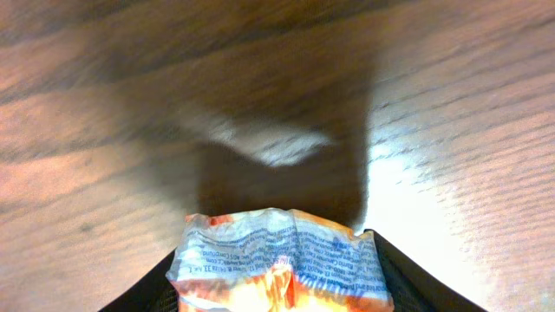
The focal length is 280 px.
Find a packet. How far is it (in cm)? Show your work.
Position in the image: (270, 259)
Endpoints: (173, 260), (377, 260)
Apparent size = 377 - 173 = 204 px
Real size: about 5.5 cm
Distance = focal length * real size / apparent size = 280 * 5.5 / 204 = 7.5 cm
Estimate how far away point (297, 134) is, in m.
0.08
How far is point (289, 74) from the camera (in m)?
0.07
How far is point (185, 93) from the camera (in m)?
0.07
